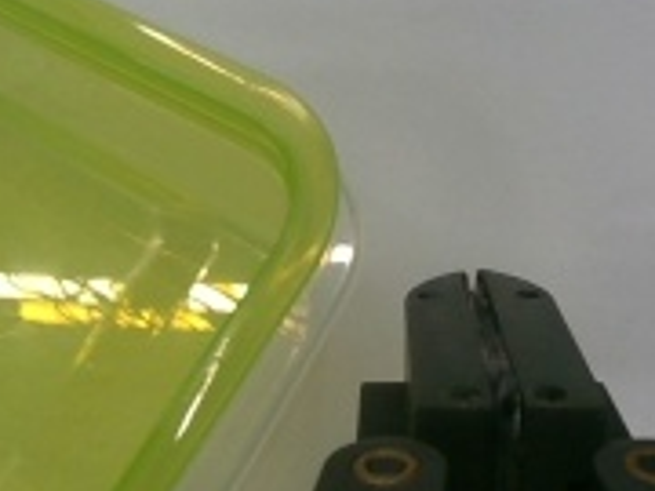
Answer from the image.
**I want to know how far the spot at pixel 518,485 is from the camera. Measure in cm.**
7.5 centimeters

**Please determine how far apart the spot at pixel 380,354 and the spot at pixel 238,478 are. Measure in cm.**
3.8 centimeters

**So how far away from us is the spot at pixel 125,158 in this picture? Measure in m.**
0.195 meters

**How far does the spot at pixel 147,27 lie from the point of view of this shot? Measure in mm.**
193 millimeters

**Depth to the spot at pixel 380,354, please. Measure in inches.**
6.5 inches

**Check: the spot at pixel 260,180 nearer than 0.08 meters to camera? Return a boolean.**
False

